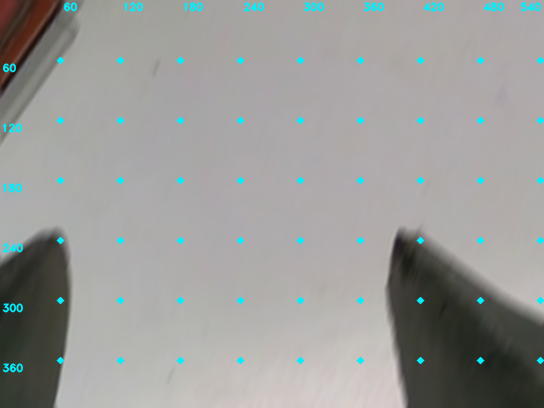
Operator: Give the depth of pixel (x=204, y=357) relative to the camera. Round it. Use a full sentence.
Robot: The camera's distance to pixel (x=204, y=357) comes out to 33 cm.
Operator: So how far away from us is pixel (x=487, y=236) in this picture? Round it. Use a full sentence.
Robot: The camera depth at pixel (x=487, y=236) is 33 cm.
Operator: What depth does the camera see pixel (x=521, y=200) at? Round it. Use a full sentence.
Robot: Pixel (x=521, y=200) has a depth from the camera of 33 cm.
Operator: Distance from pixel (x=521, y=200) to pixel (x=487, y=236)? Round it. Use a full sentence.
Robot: Taking depth into account, pixel (x=487, y=236) and pixel (x=521, y=200) are 2 cm apart.
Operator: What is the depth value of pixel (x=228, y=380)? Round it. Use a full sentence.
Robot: The range from the camera to pixel (x=228, y=380) is 33 cm.
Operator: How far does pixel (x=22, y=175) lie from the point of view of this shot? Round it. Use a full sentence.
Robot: In this image, the depth of pixel (x=22, y=175) is roughly 31 cm.
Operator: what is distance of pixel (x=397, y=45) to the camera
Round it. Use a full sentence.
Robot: Seen from the camera, pixel (x=397, y=45) lies at a depth of 31 cm.
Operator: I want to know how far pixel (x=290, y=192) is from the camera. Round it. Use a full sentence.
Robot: From where the picture was taken, pixel (x=290, y=192) is about 32 cm away.
